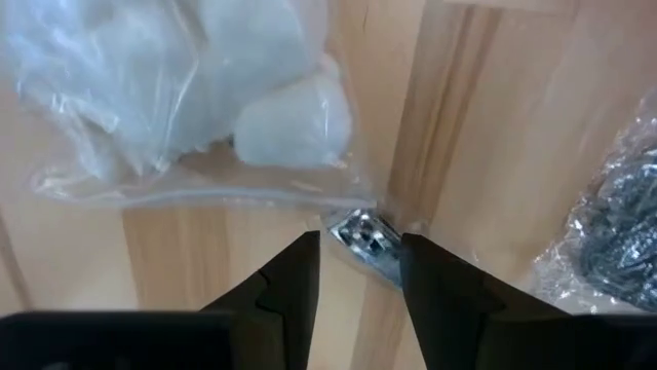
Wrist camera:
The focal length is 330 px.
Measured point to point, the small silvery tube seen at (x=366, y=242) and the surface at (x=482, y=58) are 67 mm apart.
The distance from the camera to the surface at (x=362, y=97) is 97 mm.
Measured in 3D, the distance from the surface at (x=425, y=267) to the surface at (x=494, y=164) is 49 mm.
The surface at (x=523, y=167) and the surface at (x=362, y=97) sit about 59 mm from each other.
